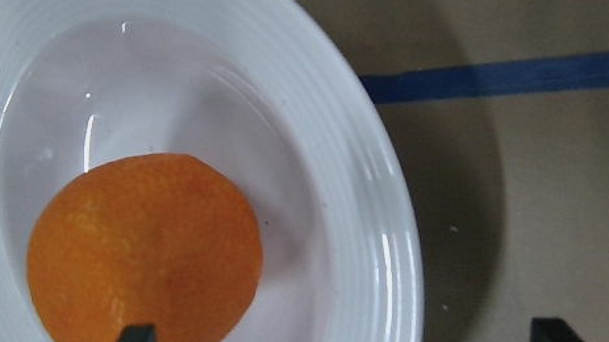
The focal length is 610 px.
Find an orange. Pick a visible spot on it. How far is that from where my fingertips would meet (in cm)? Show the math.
Where the fingertips would meet: at (339, 334), depth: about 16.0 cm
Orange: at (150, 238), depth: about 17.7 cm
Forward = object depth - fingertip depth = 17.7 - 16.0 = 1.7 cm
Right of the fingertips: about -5.4 cm
Down from the fingertips: about -2.2 cm
Total distance = sqrt(forward^2 + right^2 + down^2) = sqrt(1.7^2 + (-5.4)^2 + (-2.2)^2) = 6.1 cm
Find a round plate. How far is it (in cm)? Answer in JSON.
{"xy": [132, 38], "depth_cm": 21.8}
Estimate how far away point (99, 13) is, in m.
0.217
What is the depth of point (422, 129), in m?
0.188
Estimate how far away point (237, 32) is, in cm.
18.4
